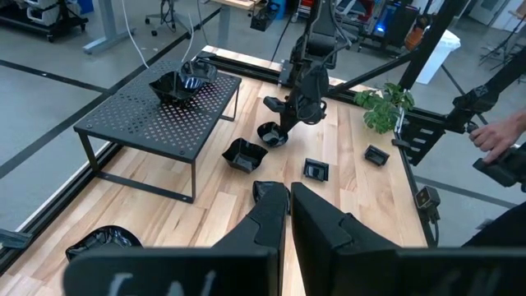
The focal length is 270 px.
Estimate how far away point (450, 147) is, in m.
2.495
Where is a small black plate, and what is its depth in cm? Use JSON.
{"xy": [315, 168], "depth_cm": 67.1}
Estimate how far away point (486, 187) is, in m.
2.158
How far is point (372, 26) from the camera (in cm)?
367.5
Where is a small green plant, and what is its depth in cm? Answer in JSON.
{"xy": [384, 105], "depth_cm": 81.1}
